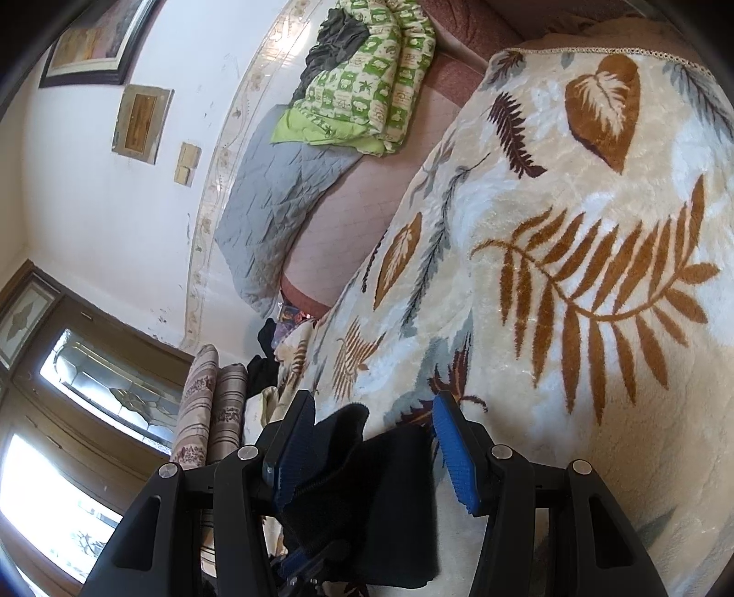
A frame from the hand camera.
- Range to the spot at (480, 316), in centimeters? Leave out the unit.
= 18.6
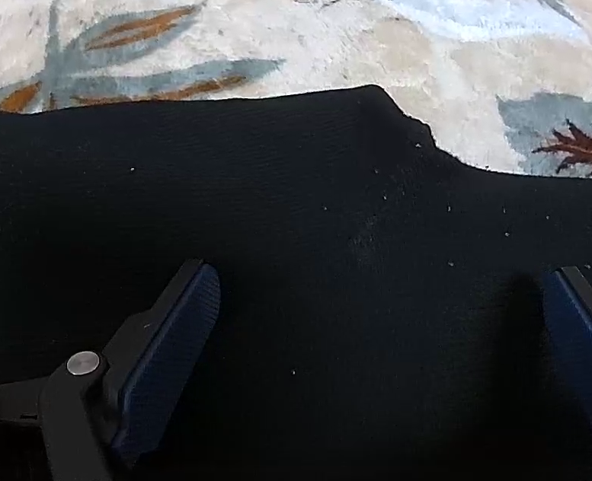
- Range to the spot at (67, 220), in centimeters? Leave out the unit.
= 12.0
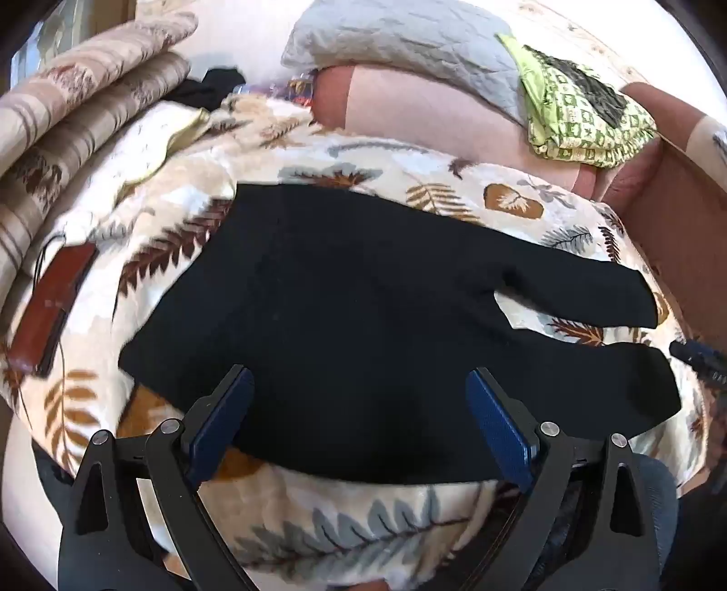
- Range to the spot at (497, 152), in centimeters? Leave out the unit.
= 55.1
